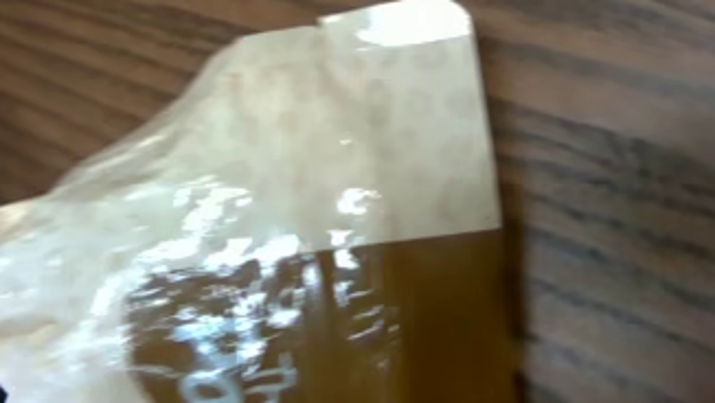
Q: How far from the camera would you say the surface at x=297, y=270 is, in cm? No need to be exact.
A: 13cm
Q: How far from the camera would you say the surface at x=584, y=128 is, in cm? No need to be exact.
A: 13cm
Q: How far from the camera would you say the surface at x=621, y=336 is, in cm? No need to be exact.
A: 13cm
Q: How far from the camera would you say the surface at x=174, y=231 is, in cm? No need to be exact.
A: 13cm
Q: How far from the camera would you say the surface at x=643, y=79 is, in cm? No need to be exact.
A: 13cm
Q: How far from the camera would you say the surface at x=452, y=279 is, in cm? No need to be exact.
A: 13cm
